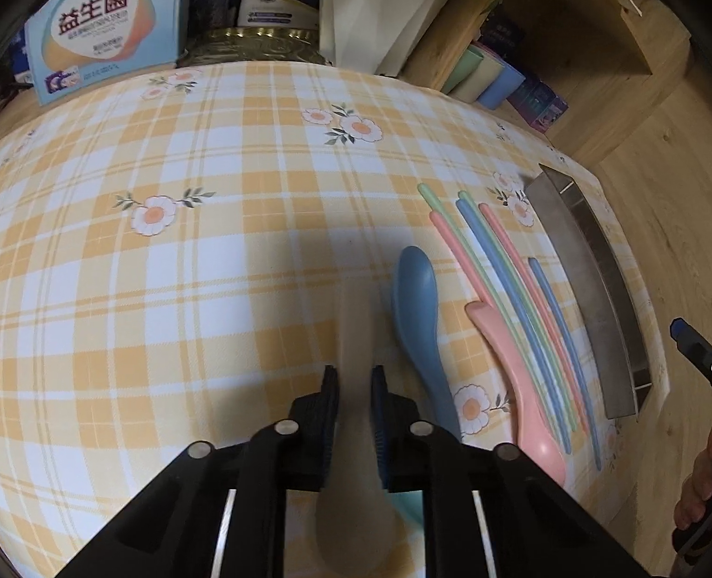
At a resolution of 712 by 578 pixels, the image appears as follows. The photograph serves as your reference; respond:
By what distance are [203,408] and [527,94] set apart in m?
0.802

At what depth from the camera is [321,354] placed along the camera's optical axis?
13.4cm

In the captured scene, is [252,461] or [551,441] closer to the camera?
[252,461]

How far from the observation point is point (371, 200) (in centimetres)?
18.5

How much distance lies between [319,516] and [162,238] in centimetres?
15.9

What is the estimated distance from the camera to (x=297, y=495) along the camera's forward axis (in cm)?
10.3

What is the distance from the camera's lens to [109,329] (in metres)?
0.102

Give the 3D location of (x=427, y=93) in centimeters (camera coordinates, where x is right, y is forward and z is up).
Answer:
(9.4, 30.3, 25.6)

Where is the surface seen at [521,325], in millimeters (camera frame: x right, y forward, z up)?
(123, 186, -26)

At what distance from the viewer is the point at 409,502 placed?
105 millimetres

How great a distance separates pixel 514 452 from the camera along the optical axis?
0.201 ft

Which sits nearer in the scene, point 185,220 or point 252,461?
point 252,461

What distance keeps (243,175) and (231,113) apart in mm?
79

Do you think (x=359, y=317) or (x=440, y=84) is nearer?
(x=359, y=317)

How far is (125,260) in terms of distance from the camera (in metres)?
0.118

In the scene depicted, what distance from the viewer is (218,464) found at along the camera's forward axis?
6.4 cm

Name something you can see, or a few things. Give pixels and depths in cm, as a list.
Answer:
- beige spoon (355, 502): 9.6 cm
- green spoon (408, 505): 10.5 cm
- tabletop (192, 279): 12.8 cm

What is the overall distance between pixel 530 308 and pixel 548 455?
0.113 meters
